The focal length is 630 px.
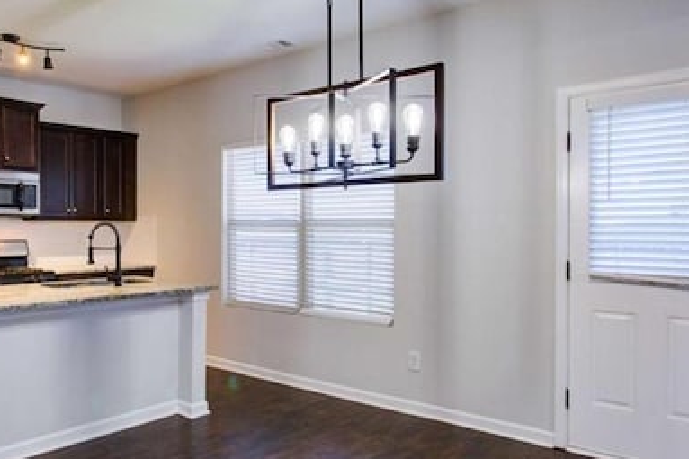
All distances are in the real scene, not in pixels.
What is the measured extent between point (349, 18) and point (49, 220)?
11.6 feet

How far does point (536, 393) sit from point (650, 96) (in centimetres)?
179

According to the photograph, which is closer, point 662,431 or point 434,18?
point 662,431

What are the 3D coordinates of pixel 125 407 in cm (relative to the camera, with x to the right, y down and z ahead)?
(-143, 116, 388)

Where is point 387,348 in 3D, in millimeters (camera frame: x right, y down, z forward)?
(302, 869, 4593)

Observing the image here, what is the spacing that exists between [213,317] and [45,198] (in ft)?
6.48

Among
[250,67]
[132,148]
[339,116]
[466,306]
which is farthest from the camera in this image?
[132,148]

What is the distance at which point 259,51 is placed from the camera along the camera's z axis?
5066 mm

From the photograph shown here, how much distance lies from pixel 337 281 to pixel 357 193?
71 centimetres

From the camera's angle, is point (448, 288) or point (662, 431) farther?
point (448, 288)

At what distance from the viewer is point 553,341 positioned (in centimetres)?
390

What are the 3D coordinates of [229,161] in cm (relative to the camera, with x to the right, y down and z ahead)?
(-106, -62, 568)

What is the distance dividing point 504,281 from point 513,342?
385 mm

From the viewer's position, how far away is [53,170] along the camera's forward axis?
578 centimetres

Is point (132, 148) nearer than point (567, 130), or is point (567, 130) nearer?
point (567, 130)

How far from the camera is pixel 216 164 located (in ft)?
18.8

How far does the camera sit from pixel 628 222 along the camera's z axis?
3665 mm

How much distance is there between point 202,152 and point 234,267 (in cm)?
115

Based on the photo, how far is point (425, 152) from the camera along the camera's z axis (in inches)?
172

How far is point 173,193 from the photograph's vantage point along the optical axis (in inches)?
242

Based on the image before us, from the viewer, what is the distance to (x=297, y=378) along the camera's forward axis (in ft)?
16.7

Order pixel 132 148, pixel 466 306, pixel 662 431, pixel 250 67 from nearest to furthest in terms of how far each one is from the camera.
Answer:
1. pixel 662 431
2. pixel 466 306
3. pixel 250 67
4. pixel 132 148

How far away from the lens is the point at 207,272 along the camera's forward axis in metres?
5.84
